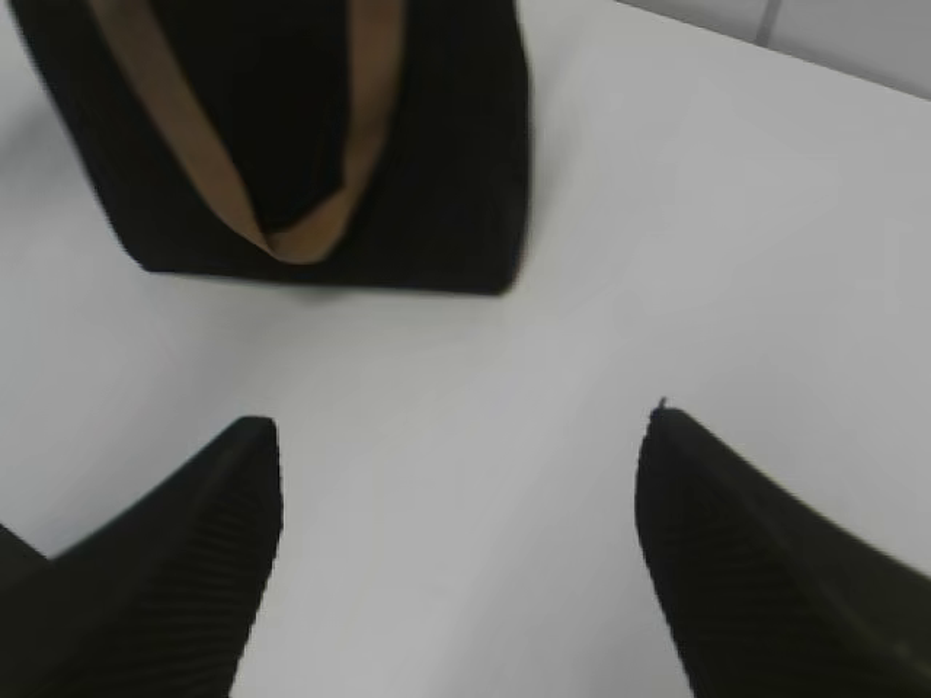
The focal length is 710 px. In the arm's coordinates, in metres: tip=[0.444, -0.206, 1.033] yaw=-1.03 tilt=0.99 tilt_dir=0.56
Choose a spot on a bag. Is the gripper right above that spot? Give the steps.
Bag: pixel (306, 141)
Going straight down, the gripper lands at: (473, 665)
Gap right in the picture ~ -0.077 m
Gap up in the picture ~ 0.228 m
Picture right, in the arm's axes = (cos(yaw), sin(yaw)) = (cos(-1.03), sin(-1.03)) = (0.515, -0.857)
Picture up, in the arm's axes = (-sin(yaw), cos(yaw)) = (0.857, 0.515)
Move = gap right * picture right + gap up * picture up = -0.077 * (0.515, -0.857) + 0.228 * (0.857, 0.515) = (0.156, 0.183) m
Target = tip + move = (0.444, -0.206) + (0.156, 0.183) = (0.600, -0.023) m
Distance to move = sqrt(0.156**2 + 0.183**2) = 0.240 m
Lined up (within 0.02 m)? 0.240 >= 0.02, so no
